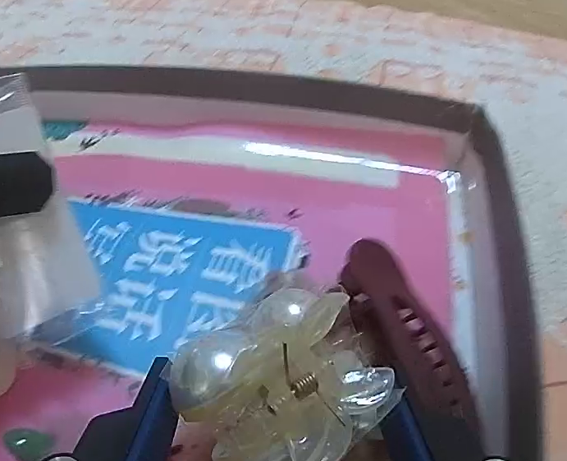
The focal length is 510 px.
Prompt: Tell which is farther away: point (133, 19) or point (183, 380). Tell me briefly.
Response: It would be point (133, 19).

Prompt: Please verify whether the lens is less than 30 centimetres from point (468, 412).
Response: Yes.

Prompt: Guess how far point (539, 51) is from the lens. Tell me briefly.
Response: About 39.3 centimetres.

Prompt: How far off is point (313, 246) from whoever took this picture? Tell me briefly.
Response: 21.0 centimetres.

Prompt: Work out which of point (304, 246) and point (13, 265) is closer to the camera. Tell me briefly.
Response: The nearer one is point (13, 265).

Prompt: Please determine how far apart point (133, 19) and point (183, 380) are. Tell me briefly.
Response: 41.0 centimetres

